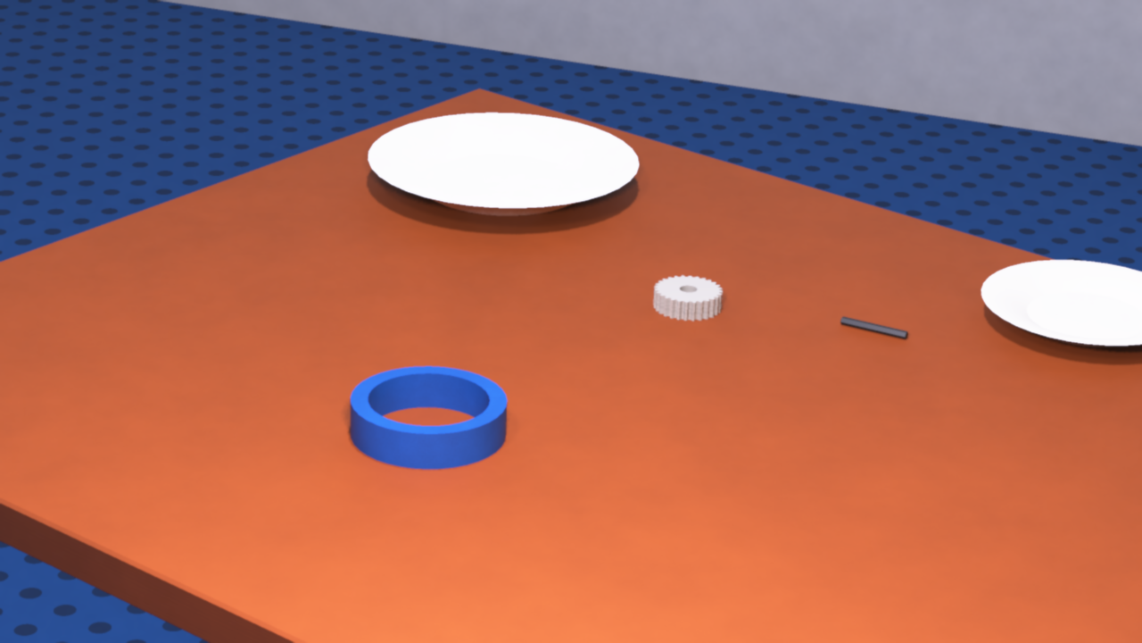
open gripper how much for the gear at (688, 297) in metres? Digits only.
0.05

